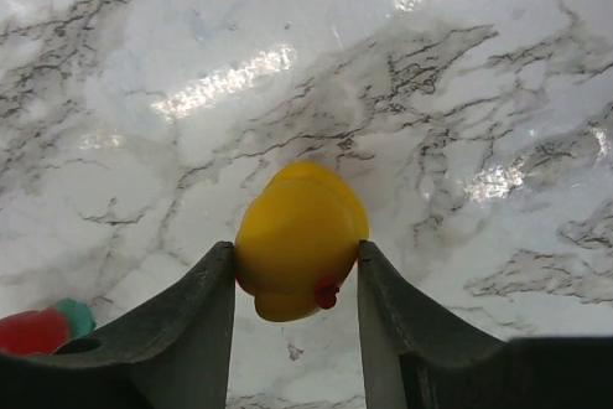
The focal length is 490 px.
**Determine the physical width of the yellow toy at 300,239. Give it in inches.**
I'd put it at 1.3 in.

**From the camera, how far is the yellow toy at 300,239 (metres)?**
Looks like 0.131 m.

